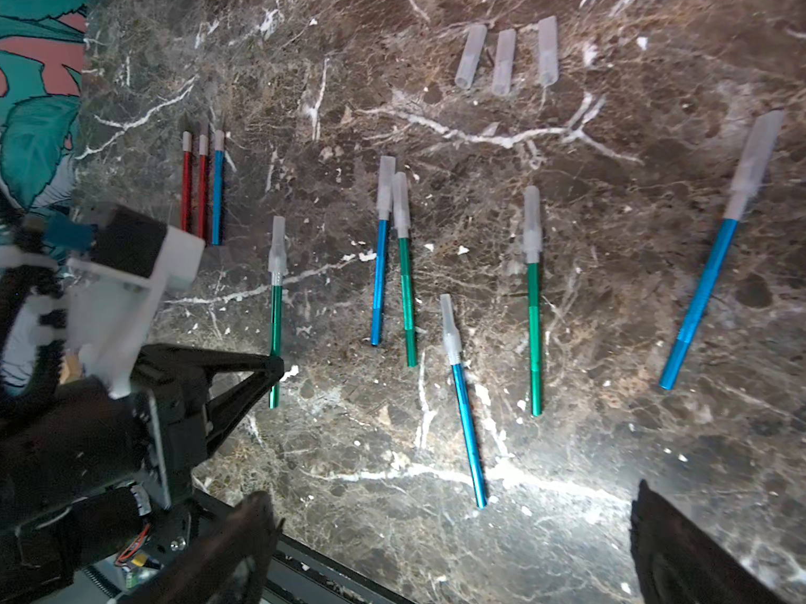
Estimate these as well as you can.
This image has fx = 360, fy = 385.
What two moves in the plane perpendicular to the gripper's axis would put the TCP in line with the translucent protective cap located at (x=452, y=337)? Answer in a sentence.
Move 1 millimetre to the right and 46 millimetres down.
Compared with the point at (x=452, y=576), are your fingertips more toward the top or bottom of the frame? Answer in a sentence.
The fingertips are nearer the top of the frame than the point at (x=452, y=576).
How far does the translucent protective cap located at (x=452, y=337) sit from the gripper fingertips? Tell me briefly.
Approximately 163 millimetres.
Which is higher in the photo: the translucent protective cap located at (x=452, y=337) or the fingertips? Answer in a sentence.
In the photo, the translucent protective cap located at (x=452, y=337) appears higher than the fingertips.
